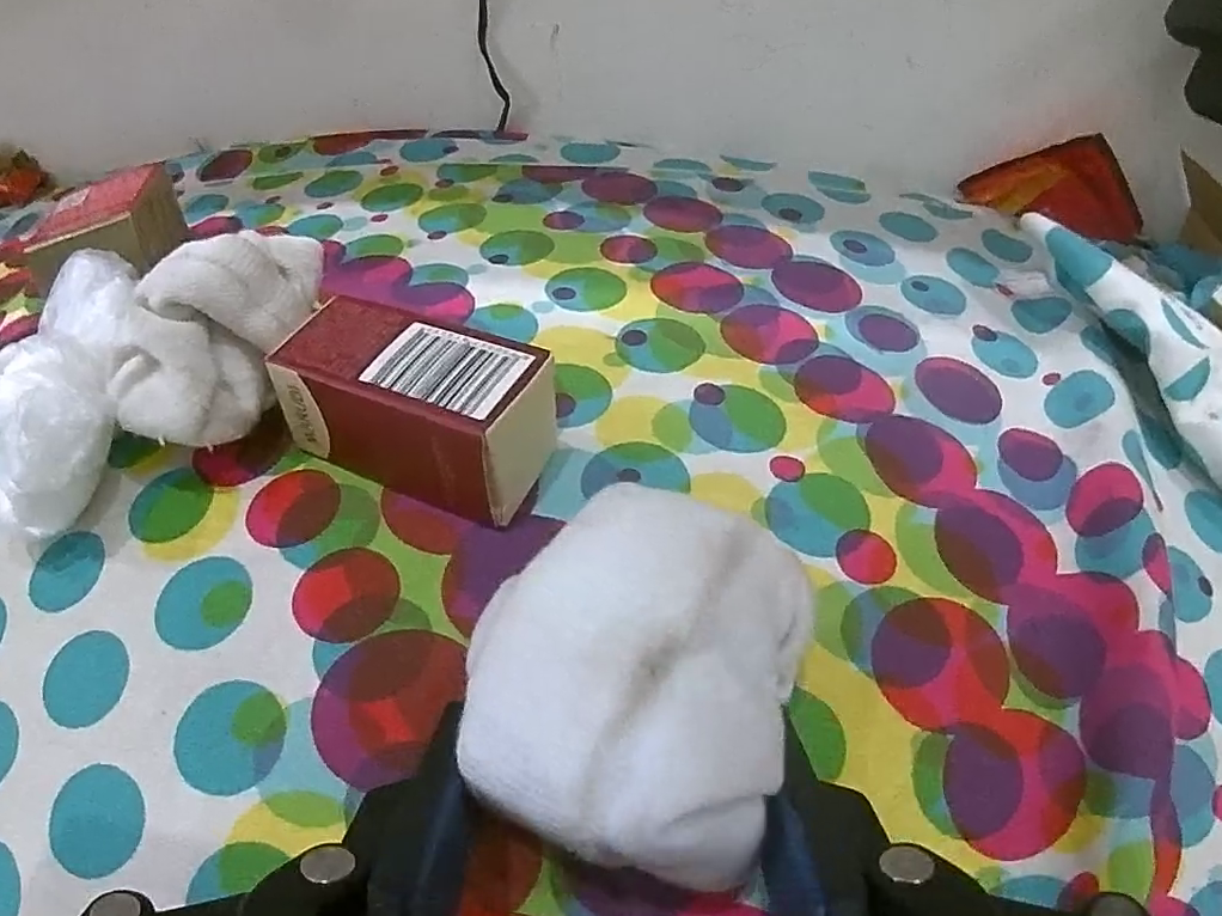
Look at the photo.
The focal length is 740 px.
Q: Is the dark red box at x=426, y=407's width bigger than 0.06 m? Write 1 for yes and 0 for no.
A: 0
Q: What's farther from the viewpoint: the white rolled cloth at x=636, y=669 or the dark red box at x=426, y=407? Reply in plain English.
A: Ranking the white rolled cloth at x=636, y=669 and the dark red box at x=426, y=407 by depth, the farther comes out as the dark red box.
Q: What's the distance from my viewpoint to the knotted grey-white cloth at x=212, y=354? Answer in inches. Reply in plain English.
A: Relative to the camera, the knotted grey-white cloth at x=212, y=354 sits at a depth of 6.0 in.
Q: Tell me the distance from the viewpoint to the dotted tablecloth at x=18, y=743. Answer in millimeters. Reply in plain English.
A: The distance between the lens and the dotted tablecloth at x=18, y=743 is 118 mm.
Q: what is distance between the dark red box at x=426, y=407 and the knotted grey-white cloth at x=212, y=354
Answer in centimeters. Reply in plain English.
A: The dark red box at x=426, y=407 and the knotted grey-white cloth at x=212, y=354 sit about 6.3 cm from each other.
